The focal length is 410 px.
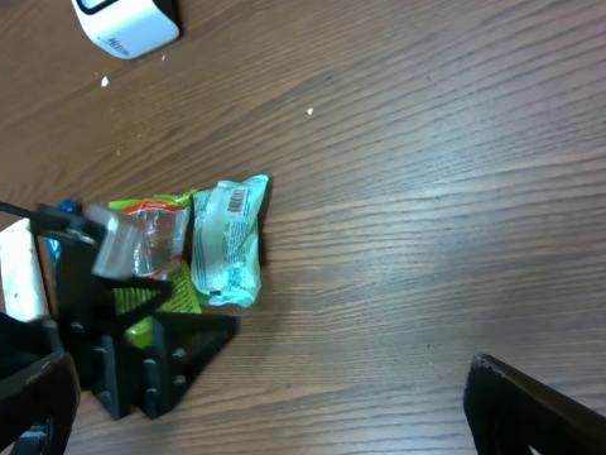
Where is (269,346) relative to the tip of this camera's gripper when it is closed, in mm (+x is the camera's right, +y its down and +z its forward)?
(-25, 83, 309)

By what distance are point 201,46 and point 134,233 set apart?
253 mm

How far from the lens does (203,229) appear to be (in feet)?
1.239

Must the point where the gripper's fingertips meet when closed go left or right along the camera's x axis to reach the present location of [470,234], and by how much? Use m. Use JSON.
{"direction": "right", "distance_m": 0.140}

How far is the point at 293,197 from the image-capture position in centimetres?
39.0

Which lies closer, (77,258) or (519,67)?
(77,258)

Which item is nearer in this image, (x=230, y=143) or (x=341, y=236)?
(x=341, y=236)

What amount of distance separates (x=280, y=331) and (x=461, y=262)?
0.176 m

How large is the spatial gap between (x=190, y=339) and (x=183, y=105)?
265mm

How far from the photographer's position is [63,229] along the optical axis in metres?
0.255

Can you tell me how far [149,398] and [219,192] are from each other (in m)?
0.192

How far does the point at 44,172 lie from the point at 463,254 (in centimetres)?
51.2

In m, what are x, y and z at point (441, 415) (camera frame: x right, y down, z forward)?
(0.114, 0.156, 0.349)

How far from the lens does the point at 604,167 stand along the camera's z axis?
0.305 m

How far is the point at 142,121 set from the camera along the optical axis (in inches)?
17.81

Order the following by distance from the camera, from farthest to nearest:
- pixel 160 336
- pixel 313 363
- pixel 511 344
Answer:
pixel 313 363
pixel 511 344
pixel 160 336

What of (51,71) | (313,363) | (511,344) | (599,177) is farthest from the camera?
(51,71)

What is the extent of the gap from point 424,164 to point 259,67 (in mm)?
184

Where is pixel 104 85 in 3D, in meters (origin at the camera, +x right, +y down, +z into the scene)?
(-0.239, -0.171, 0.472)

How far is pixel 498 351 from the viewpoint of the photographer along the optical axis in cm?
33.3

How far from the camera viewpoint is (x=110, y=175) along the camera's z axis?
47.3 cm

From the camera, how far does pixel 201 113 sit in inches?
16.69

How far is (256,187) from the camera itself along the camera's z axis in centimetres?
38.2

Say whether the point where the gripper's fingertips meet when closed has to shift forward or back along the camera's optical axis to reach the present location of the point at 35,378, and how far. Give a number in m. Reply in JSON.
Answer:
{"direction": "back", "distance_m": 0.019}

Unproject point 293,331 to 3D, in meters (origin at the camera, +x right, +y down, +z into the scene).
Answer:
(-0.010, 0.100, 0.394)

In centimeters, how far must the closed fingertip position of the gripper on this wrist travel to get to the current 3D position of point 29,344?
20.8
